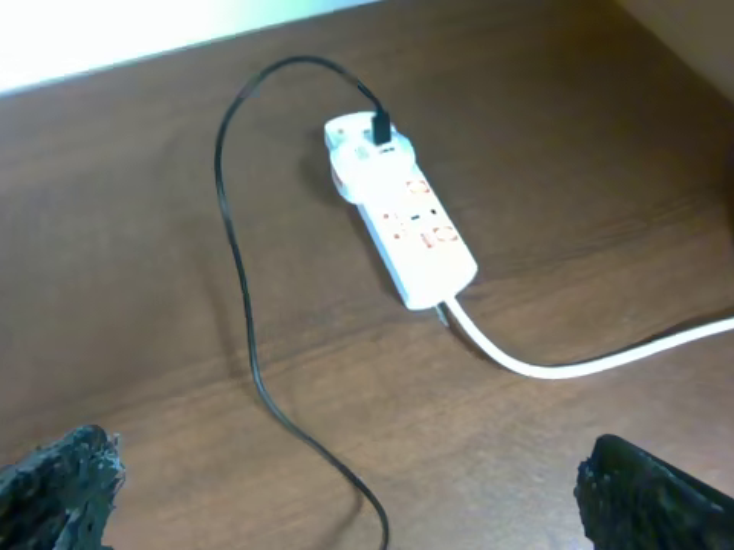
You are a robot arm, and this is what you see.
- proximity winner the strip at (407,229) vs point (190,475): point (190,475)
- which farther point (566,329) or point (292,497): point (566,329)
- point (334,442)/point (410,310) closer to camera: point (334,442)
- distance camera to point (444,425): 365 millimeters
